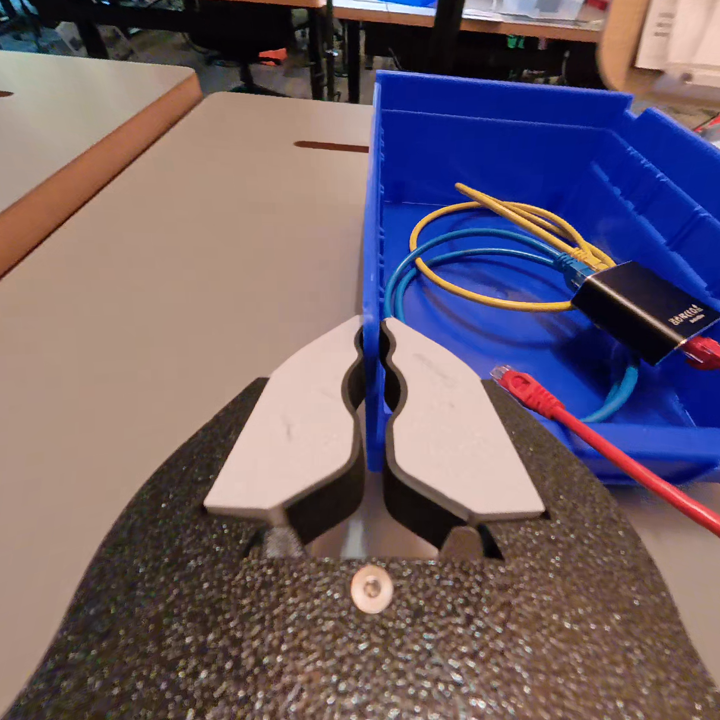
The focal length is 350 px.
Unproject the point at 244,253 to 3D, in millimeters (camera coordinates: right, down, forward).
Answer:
(-93, -88, 285)

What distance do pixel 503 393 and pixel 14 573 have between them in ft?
0.661

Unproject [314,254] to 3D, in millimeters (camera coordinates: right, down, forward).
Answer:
(-37, -88, 287)

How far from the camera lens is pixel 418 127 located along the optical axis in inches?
11.52

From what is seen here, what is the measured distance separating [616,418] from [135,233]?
0.378m

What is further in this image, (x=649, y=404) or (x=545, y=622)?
(x=649, y=404)

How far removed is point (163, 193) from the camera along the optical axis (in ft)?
1.104

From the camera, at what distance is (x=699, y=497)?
175mm

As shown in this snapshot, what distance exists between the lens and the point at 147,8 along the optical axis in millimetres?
1306

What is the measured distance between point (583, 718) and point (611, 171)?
0.367 m

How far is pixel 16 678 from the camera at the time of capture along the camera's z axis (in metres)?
0.130

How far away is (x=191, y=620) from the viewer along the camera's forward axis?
0.157 ft

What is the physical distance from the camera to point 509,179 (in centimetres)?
32.0

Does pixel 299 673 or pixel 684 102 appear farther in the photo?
pixel 684 102

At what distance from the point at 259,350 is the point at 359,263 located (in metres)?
0.114

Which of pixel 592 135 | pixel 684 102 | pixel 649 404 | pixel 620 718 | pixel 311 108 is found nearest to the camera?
pixel 620 718

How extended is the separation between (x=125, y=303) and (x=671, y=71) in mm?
508

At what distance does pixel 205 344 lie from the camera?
8.88 inches

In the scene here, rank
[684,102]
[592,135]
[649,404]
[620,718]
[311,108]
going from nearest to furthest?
[620,718] → [649,404] → [592,135] → [684,102] → [311,108]

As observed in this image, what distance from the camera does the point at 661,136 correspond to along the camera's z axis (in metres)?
0.238

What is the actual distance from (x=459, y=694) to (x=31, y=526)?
19.7 centimetres

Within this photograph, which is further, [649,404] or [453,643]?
[649,404]

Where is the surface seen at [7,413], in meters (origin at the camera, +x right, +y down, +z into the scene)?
(-0.184, 0.027, 0.192)
